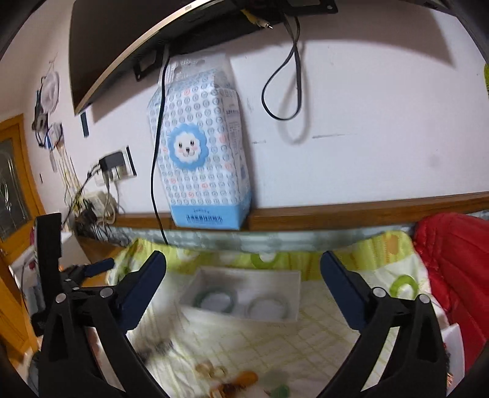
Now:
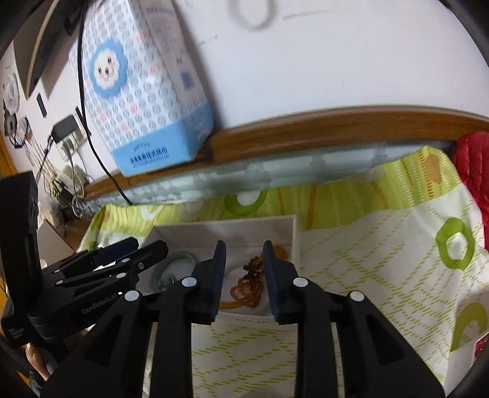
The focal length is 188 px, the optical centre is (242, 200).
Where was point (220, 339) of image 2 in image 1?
[250, 342]
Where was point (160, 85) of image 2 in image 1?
[230, 178]
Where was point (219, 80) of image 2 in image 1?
[261, 173]
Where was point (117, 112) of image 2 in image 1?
[188, 182]
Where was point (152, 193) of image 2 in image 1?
[183, 238]
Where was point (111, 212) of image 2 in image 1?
[145, 246]
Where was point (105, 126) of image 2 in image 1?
[173, 187]
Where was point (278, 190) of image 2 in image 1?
[288, 254]
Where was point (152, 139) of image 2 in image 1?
[213, 210]
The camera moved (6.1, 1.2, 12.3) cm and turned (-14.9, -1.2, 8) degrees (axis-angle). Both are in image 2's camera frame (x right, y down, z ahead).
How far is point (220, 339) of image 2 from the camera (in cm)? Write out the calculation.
In image 1: (250, 342)
Lens distortion: too large to triangulate
Depth by eye ≈ 13.7 cm
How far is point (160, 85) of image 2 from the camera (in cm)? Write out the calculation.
In image 1: (230, 178)
Lens distortion: too large to triangulate
Depth by eye ≈ 15.2 cm
